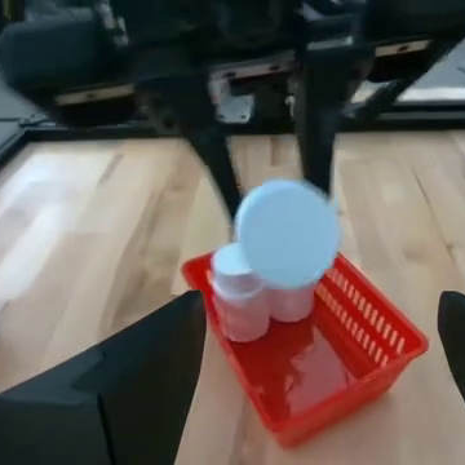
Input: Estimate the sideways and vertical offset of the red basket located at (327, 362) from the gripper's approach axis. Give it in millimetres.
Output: 21mm right, 144mm down
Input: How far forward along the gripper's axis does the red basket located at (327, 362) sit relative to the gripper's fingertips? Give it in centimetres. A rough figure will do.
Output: 17cm
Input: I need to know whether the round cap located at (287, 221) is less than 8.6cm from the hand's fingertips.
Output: yes
